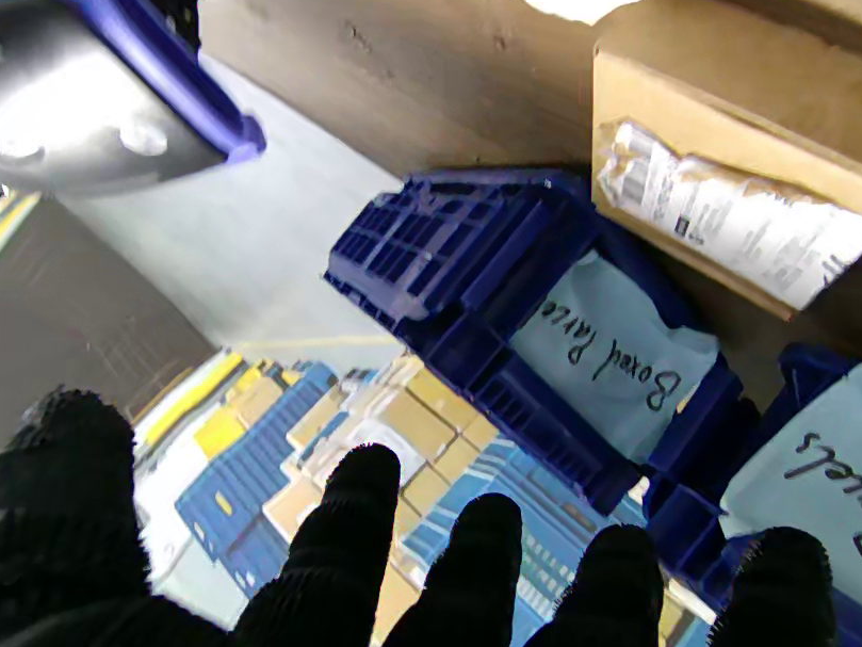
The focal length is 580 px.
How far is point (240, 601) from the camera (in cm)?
57.3
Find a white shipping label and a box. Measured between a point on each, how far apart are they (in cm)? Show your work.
White shipping label: at (785, 239), depth ≈ 20.6 cm
Box: at (743, 100), depth ≈ 17.4 cm
Difference across the image ≈ 4.8 cm
Depth difference = 20.6 - 17.4 = 3.2 cm
Straight-line distance = √(difference across the image² + depth difference²) = √(4.8² + 3.2²) = 5.8 cm
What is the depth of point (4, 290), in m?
0.916
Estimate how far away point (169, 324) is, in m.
0.793
